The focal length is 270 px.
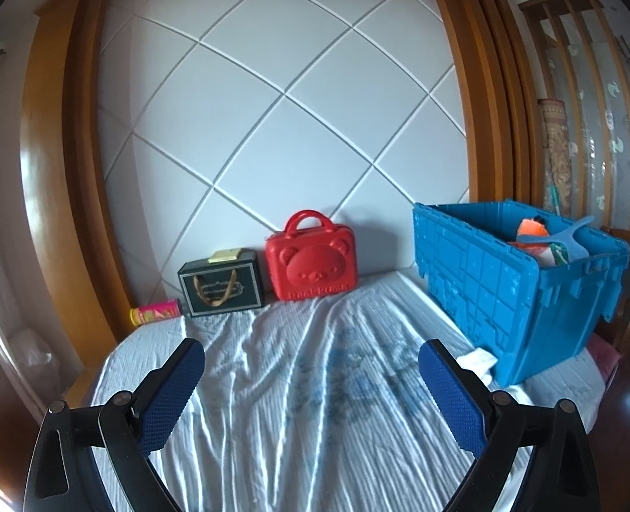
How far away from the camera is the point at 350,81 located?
0.83m

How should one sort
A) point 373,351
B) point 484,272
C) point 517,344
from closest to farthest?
point 517,344 → point 484,272 → point 373,351

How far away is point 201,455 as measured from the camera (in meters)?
0.36

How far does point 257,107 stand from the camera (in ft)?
2.66

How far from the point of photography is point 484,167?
0.90 meters

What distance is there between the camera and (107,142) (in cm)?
72.7

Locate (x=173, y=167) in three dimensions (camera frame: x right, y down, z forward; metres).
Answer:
(-0.498, -0.317, 0.820)

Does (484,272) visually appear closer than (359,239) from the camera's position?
Yes

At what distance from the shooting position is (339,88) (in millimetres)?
831

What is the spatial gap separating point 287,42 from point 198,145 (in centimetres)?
50.1

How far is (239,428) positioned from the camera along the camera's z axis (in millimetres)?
427

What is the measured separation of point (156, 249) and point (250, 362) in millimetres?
594

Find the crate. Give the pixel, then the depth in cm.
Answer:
[505, 288], 35.8 cm

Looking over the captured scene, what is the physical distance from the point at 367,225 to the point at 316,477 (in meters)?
0.85

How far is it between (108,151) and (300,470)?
1142 mm

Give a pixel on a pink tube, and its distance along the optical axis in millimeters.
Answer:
(154,312), 829 millimeters

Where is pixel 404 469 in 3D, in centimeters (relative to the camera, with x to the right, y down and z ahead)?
(14.4, 33.6, 30.9)

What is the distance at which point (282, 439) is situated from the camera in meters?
0.40

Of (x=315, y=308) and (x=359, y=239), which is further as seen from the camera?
(x=359, y=239)

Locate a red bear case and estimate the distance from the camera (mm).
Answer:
(311,264), 831 mm

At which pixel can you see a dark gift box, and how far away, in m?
[222,286], 0.842 m

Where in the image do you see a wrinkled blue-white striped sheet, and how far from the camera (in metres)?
(300, 384), 0.539 metres
